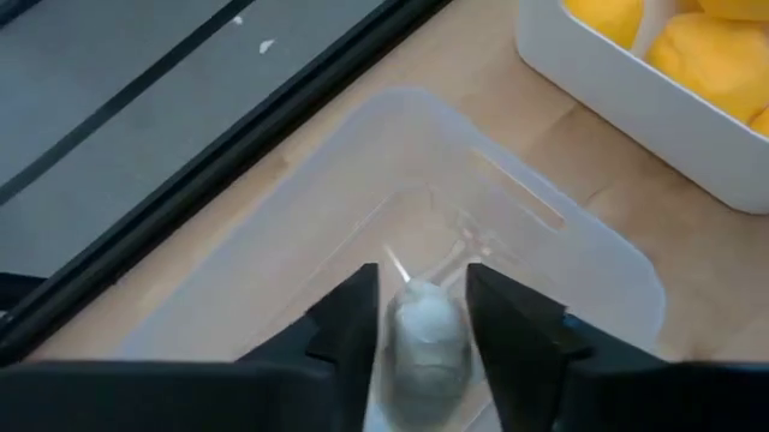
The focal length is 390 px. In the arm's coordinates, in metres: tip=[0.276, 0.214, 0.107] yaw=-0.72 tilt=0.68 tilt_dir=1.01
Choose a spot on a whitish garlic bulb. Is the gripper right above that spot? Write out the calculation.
Whitish garlic bulb: at (428, 342)
Going straight down, the gripper lands at: (423, 287)
Gap right in the picture ~ 0.001 m
Gap up in the picture ~ -0.015 m
Picture right, in the arm's axes = (cos(yaw), sin(yaw)) = (cos(-0.72), sin(-0.72)) = (0.752, -0.659)
Picture up, in the arm's axes = (-sin(yaw), cos(yaw)) = (0.659, 0.752)
Move = gap right * picture right + gap up * picture up = 0.001 * (0.752, -0.659) + (-0.015) * (0.659, 0.752) = (-0.009, -0.012) m
Target = tip + move = (0.276, 0.214) + (-0.009, -0.012) = (0.267, 0.202) m
Length of the move = sqrt((-0.009)**2 + (-0.012)**2) = 0.015 m
Lined up (within 0.02 m)? 0.015 < 0.02, so yes
